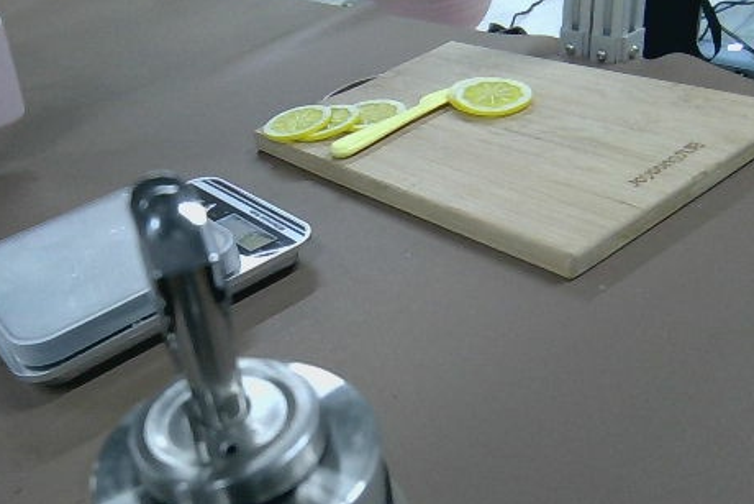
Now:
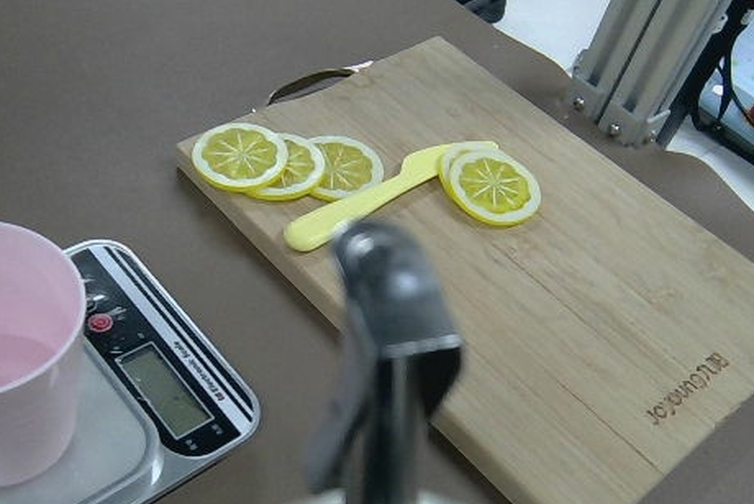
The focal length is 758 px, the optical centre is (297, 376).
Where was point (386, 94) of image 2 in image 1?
[409, 76]
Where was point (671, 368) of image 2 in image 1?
[651, 157]
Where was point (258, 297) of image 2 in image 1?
[316, 197]
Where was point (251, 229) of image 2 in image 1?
[308, 159]
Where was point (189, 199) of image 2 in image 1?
[266, 163]
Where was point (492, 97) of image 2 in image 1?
[495, 60]
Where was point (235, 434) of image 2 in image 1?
[293, 242]
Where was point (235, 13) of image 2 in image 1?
[299, 74]
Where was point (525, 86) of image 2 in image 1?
[526, 53]
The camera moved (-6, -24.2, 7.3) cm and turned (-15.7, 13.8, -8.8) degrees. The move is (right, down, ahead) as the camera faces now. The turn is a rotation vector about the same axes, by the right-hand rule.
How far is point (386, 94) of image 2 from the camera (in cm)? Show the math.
Match in image 1: (409, 76)
Lens distortion: small
Corrected for the turn = (409, 76) rotated by (15.7, -13.8, 8.8) degrees = (297, -183)
Parallax in y = -183 - 94 = -277 px
Pixels from centre = -183 - 376 = -559 px
Depth = (focal length · move down - pixels from centre · move ahead) / parallax = (758 · (-24.2) - (-559) · 7.3) / (-277) = (-18343.6 - (-4080.7)) / (-277) = -14262.9 / (-277) = 51.5 cm
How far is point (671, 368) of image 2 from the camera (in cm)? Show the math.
Match in image 1: (651, 157)
Lens distortion: small
Corrected for the turn = (651, 157) rotated by (15.7, -13.8, 8.8) degrees = (519, -14)
Parallax in y = -14 - 368 = -382 px
Pixels from centre = -14 - 376 = -390 px
Depth = (focal length · move down - pixels from centre · move ahead) / parallax = (758 · (-24.2) - (-390) · 7.3) / (-382) = (-18343.6 - (-2847)) / (-382) = -15496.6 / (-382) = 40.6 cm
